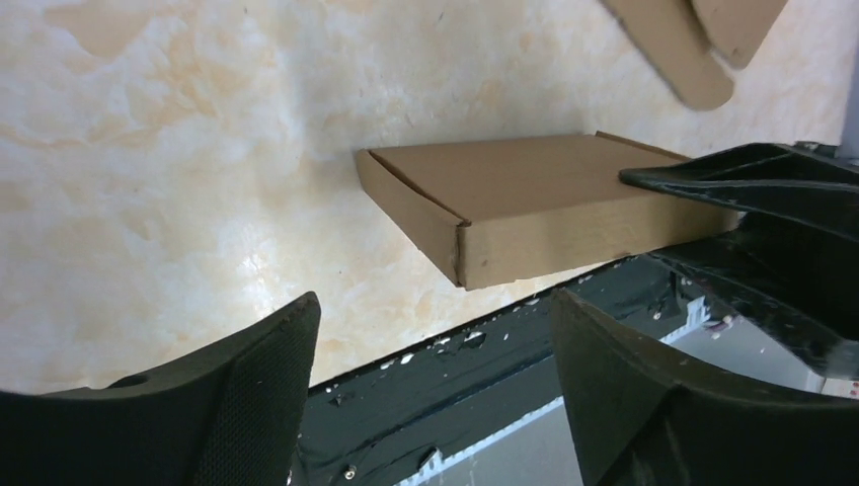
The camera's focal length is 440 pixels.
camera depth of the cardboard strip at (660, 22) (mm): 377
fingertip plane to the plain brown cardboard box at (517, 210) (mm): 57
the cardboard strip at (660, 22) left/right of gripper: right
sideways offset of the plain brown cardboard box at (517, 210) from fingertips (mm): right: 36
